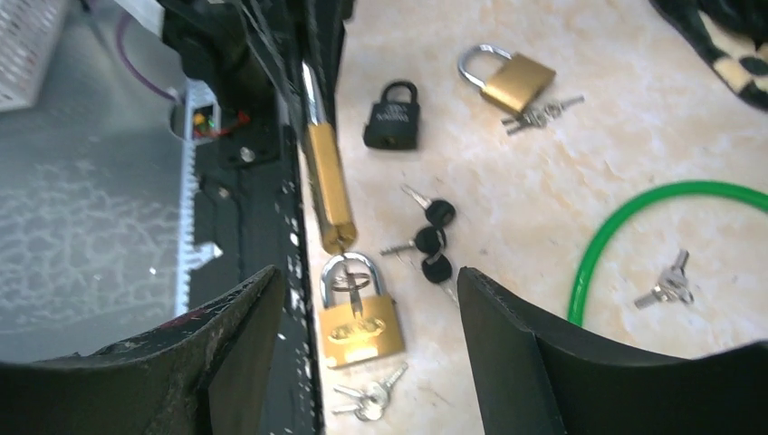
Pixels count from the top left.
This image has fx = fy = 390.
[INFO] lateral gap from the jaws to the small key located at (436,265) (inches; count right as positive): +2
[INFO] distance from fingertips to the black padlock located at (390,133) (inches): 11
[INFO] approach-axis distance from the gripper tips to the small key located at (436,265) (inches): 5
